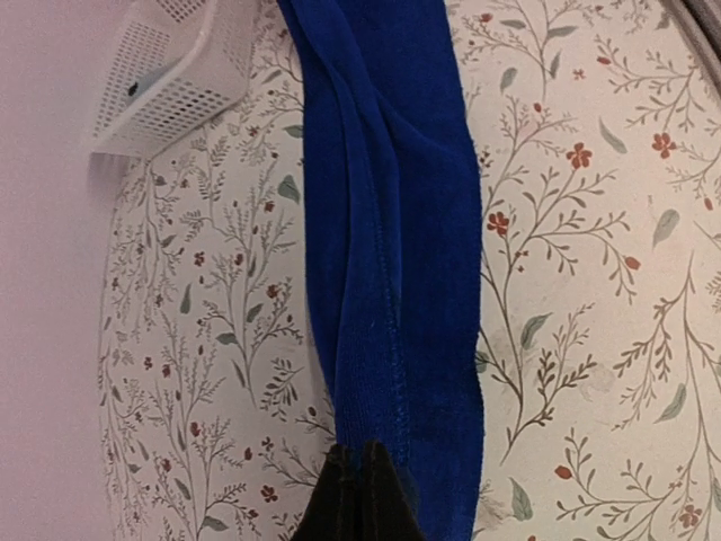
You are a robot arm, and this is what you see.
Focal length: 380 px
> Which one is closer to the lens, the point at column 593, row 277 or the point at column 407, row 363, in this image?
point at column 593, row 277
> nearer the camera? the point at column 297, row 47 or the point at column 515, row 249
point at column 515, row 249
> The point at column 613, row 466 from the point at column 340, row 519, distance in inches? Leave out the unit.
8.0
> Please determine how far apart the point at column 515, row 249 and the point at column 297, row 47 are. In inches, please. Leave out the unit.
11.8
